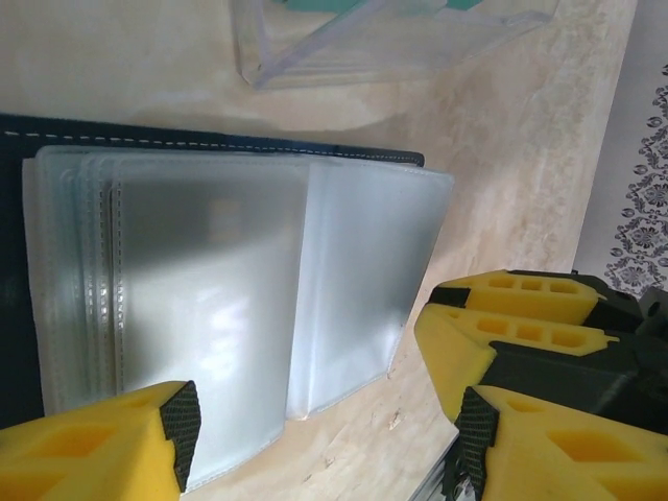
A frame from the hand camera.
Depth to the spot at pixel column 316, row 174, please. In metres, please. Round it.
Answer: Along the camera's viewing axis, the spot at pixel column 316, row 174 is 0.12m out.
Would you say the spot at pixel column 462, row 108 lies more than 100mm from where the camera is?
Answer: Yes
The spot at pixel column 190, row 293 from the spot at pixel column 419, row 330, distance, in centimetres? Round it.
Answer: The vector from the spot at pixel column 190, row 293 to the spot at pixel column 419, row 330 has a length of 10cm.
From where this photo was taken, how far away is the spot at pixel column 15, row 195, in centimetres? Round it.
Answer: Relative to the camera, the spot at pixel column 15, row 195 sits at a depth of 8cm.
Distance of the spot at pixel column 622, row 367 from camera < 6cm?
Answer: No
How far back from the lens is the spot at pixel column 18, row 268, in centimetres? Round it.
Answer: The spot at pixel column 18, row 268 lies at roughly 8cm from the camera.
